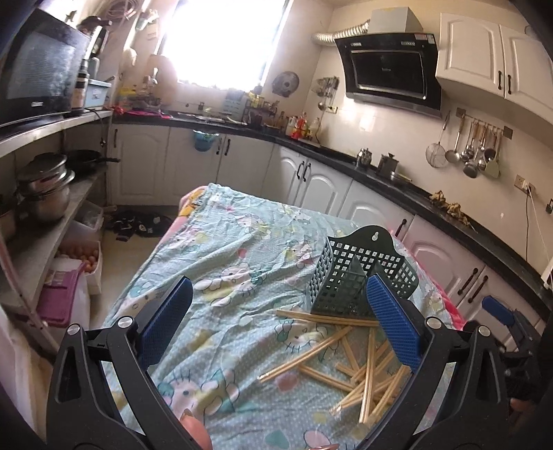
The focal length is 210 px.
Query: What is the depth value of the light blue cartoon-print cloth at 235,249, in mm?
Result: 441 mm
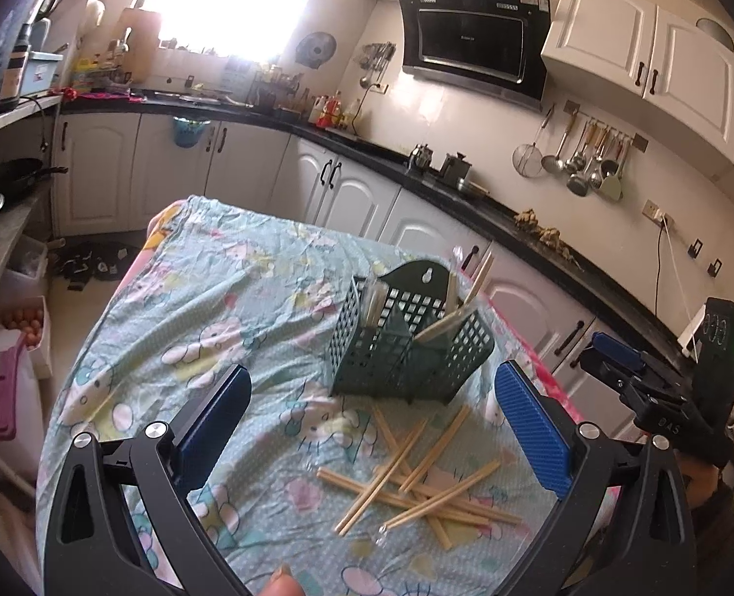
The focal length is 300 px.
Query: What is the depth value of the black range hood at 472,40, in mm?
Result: 1009 mm
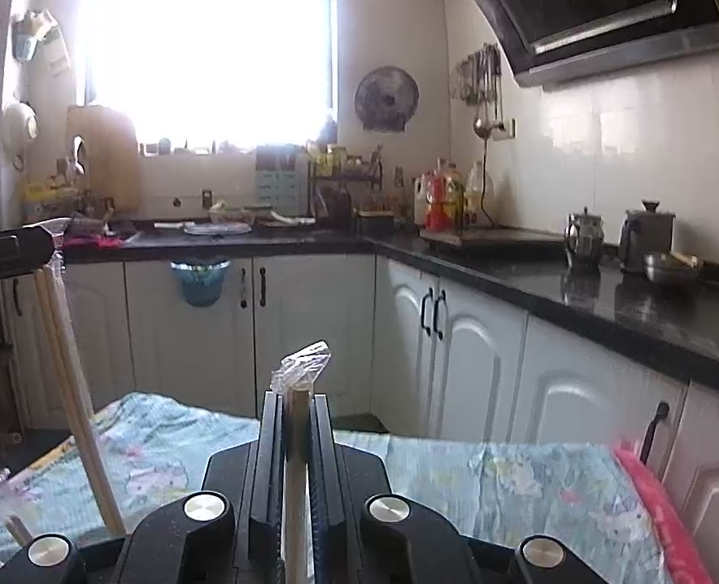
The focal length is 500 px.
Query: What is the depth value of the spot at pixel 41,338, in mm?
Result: 1402 mm
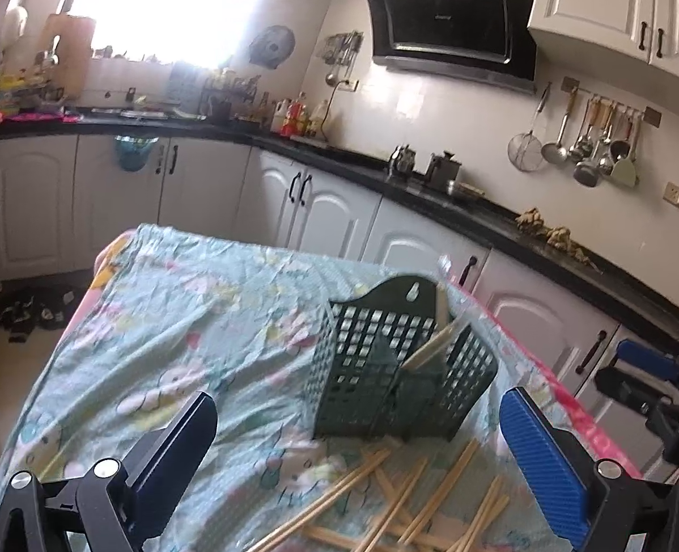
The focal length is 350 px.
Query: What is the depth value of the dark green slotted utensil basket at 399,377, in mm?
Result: 305 mm
